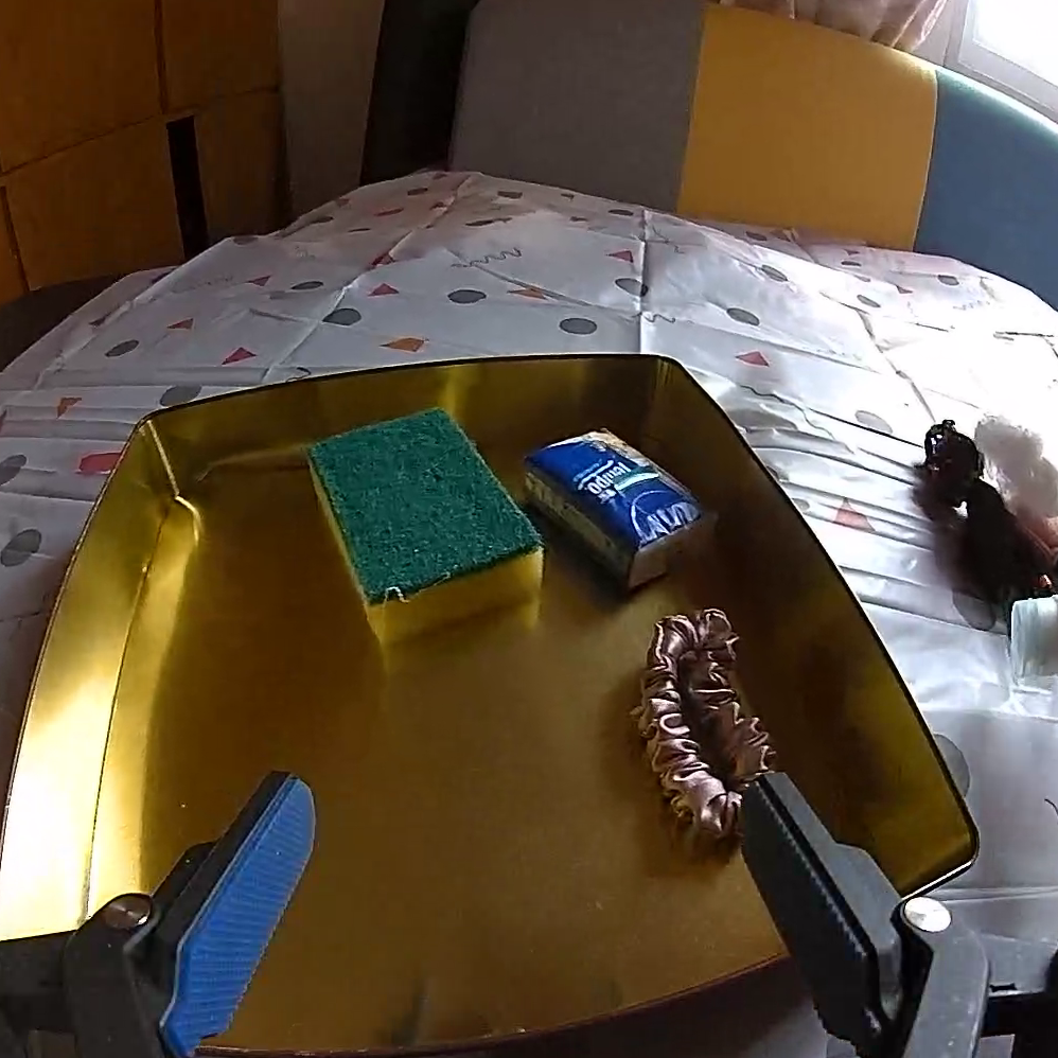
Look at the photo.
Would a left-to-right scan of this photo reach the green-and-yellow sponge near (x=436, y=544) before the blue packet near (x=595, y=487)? yes
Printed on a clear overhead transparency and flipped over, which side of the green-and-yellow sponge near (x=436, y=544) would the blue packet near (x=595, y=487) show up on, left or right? left
